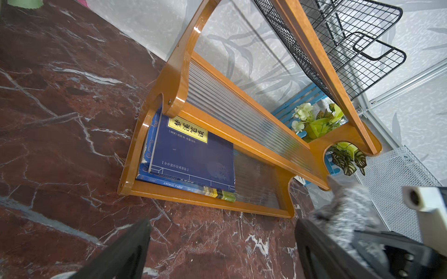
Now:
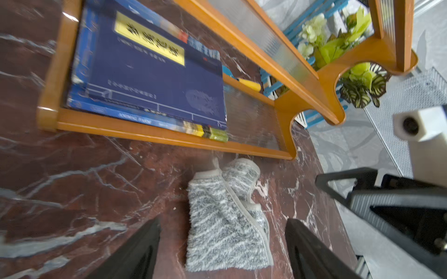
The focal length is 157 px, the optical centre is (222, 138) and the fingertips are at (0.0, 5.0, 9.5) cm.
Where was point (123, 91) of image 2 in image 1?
[170, 168]
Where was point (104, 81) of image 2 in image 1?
[160, 162]
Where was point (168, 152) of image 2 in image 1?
[189, 210]
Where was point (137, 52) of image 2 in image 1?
[178, 138]
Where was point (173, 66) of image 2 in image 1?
[200, 145]
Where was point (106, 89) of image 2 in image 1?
[160, 167]
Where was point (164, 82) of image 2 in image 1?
[194, 158]
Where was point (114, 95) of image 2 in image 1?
[164, 171]
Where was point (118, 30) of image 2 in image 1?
[169, 125]
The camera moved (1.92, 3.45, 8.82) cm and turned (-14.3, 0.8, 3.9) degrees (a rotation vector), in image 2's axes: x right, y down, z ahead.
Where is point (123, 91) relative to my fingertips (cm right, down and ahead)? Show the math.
In image 1: (170, 168)
Lens distortion: small
Without the rotation = (170, 168) rotated by (14.3, -0.8, -3.9) degrees = (169, 132)
Disparity in x = 169 - 123 = 46 px
Pixels from centre = 169 - 222 = -53 px
Depth = (focal length * move right - pixels from centre * move ahead) / disparity = (157 * 1.92 - (-53) * 8.82) / 46 = (301.44 - (-467.46)) / 46 = 768.9 / 46 = 16.7 cm
Right of the camera: about -10.5 cm
Down from the camera: about -4.7 cm
From the fingertips = (right, down, depth) - fingertips = (-10.5, -4.7, 16.7) - (0.0, 5.0, 9.5) = (-10.5, -9.7, 7.2) cm
If I closed now, would that point be between the fingertips? no
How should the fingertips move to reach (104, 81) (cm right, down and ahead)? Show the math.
In image 1: (160, 162)
Lens distortion: small
Without the rotation = (160, 162) rotated by (14.3, -0.8, -3.9) degrees = (159, 127)
Disparity in x = 159 - 104 = 55 px
Pixels from centre = 159 - 222 = -63 px
Depth = (focal length * move right - pixels from centre * move ahead) / disparity = (157 * 1.92 - (-63) * 8.82) / 55 = (301.44 - (-555.66)) / 55 = 857.1 / 55 = 15.6 cm
Right of the camera: about -11.8 cm
Down from the camera: about -5.3 cm
From the fingertips = (right, down, depth) - fingertips = (-11.8, -5.3, 15.6) - (0.0, 5.0, 9.5) = (-11.8, -10.3, 6.1) cm
If I closed now, would that point be between the fingertips? no
